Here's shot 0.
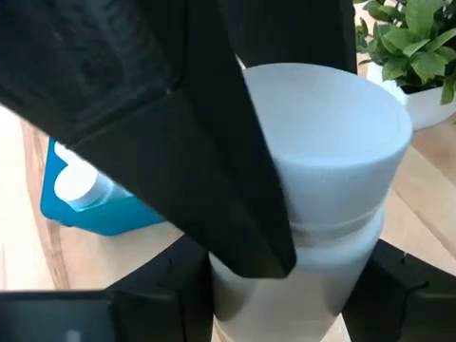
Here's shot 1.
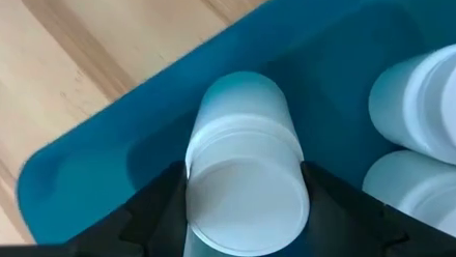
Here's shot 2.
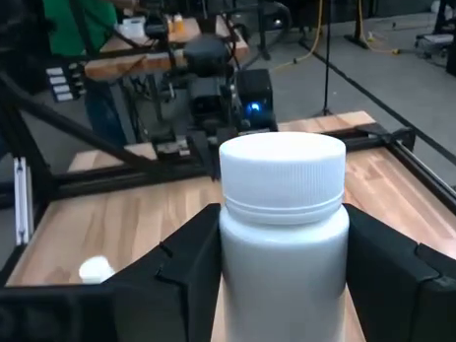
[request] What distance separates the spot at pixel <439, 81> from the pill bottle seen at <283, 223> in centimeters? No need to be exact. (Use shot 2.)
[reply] About 367 centimeters.
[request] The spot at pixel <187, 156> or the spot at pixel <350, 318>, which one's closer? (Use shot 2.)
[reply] It looks like the spot at pixel <350, 318> is nearer.
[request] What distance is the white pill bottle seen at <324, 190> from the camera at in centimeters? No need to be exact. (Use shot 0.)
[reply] It's 5 centimeters away.
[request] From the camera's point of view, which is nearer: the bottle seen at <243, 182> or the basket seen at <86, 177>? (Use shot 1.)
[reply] The bottle is nearer the lens.
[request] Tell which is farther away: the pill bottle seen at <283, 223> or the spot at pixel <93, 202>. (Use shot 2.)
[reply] It's the spot at pixel <93, 202>.
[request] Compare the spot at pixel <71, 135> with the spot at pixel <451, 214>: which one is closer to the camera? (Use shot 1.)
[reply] The spot at pixel <451, 214> is closer.
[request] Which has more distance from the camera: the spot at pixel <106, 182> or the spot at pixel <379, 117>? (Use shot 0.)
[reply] That would be the spot at pixel <106, 182>.
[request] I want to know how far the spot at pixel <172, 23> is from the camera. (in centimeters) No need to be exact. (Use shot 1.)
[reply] Estimated at 17 centimeters.
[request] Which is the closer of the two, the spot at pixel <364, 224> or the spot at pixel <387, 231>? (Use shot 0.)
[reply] That's the spot at pixel <364, 224>.
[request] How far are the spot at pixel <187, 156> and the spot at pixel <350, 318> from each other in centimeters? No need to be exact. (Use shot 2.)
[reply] Straight line: 46 centimeters.
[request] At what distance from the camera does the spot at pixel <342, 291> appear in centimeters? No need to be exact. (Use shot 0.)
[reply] I'd estimate 7 centimeters.
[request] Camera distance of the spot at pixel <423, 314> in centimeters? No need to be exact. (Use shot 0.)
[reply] Roughly 5 centimeters from the viewpoint.
